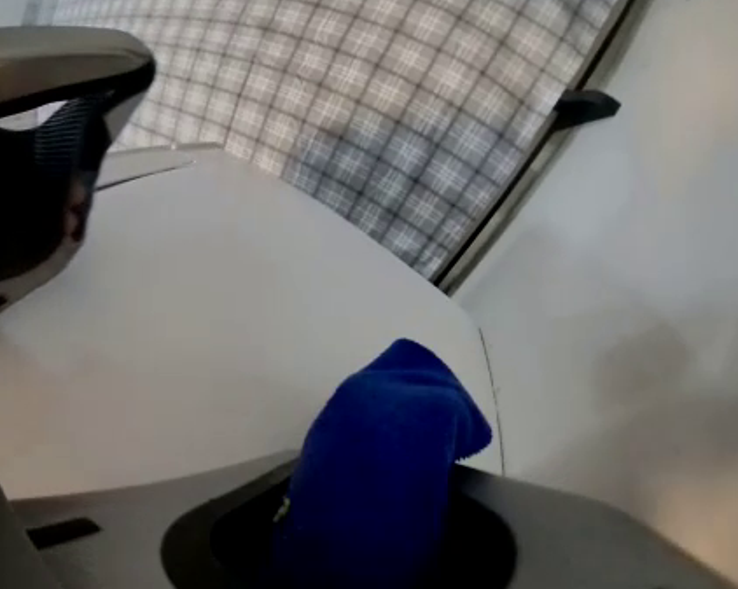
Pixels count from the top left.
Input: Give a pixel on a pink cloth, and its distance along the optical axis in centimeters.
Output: No pink cloth in view, so I can't say.
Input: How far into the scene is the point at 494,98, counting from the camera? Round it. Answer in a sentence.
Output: That's 38 cm.
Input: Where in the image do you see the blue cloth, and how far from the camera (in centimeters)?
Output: 376,464, 6 cm
